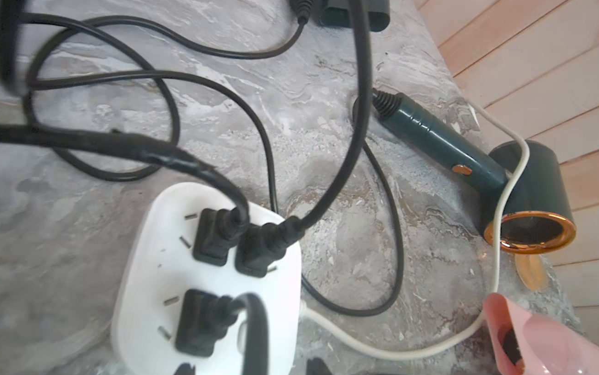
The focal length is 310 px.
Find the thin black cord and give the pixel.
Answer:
(253,347)

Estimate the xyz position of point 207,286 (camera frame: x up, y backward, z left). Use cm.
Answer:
(-4.5, -14.4, 4.6)

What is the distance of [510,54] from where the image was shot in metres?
0.511

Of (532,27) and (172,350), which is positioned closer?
(172,350)

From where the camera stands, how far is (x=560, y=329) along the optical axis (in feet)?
0.979

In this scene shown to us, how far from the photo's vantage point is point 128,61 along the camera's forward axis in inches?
7.76

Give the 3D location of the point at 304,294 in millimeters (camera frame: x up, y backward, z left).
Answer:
(-71, -220, -2)

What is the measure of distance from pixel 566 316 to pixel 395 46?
39.8 cm

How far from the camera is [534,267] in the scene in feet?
1.382

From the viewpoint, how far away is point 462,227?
37.7 cm

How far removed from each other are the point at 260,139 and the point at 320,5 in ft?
0.547

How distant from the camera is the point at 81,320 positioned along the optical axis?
13.4 cm

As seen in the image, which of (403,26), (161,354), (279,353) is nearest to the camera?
(161,354)

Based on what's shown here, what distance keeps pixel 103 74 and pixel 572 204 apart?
0.617 m

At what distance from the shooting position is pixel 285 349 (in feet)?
0.523

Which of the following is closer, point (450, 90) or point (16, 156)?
point (16, 156)

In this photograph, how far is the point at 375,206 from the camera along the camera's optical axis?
300 mm

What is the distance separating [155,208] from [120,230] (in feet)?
0.112
